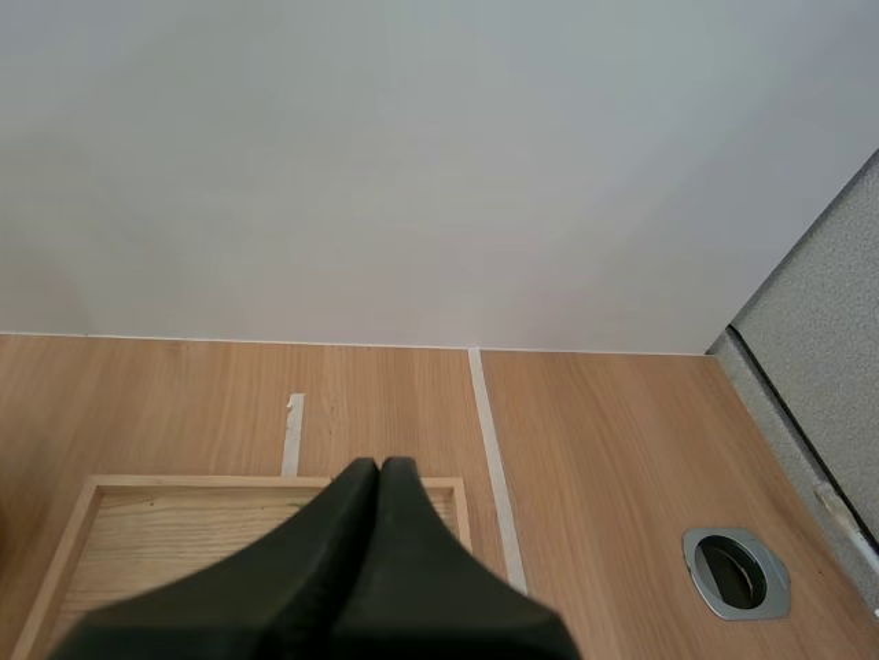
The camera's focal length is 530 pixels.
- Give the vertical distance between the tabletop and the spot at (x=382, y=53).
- Its height is 10.5 inches.
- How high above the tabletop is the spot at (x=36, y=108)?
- Its height is 8.3 inches.
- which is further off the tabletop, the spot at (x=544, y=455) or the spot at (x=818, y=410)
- The spot at (x=818, y=410) is higher.
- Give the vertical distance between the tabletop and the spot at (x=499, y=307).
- It's 2.3 inches up.
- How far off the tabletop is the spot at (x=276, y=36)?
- Its height is 10.6 inches.
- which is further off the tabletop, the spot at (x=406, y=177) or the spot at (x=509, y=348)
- It's the spot at (x=406, y=177).
